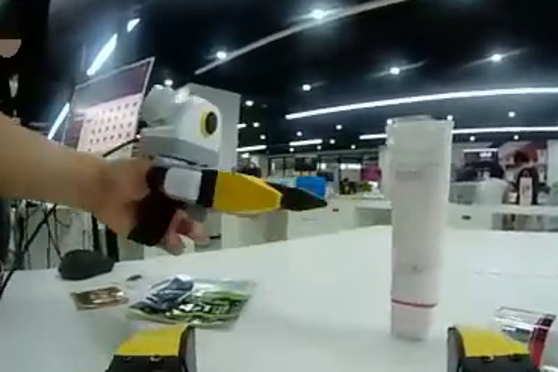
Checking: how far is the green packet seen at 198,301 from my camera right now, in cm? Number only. 32.3
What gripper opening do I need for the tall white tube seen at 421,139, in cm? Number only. 4.5
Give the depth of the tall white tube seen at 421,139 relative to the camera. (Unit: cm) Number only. 25.5
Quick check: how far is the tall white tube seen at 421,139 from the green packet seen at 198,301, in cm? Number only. 28.2
